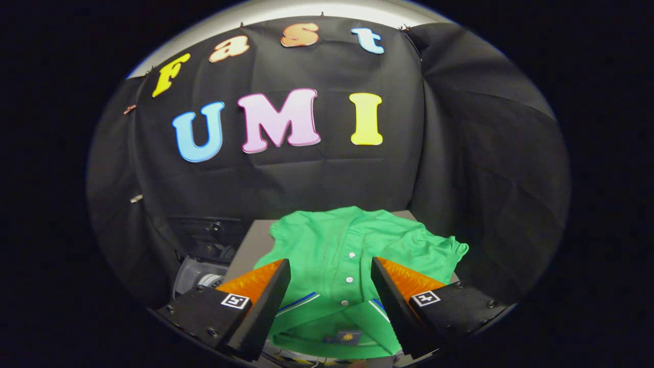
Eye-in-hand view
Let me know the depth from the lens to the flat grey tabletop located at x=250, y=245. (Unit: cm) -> Depth: 30 cm.
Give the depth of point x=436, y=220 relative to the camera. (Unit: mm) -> Approximately 767 mm.
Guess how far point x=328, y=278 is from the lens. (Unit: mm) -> Maybe 201 mm.
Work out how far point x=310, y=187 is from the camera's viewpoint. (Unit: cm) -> 82 cm or so.
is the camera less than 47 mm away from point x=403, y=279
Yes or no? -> No
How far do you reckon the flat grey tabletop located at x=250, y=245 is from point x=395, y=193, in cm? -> The distance is about 81 cm.
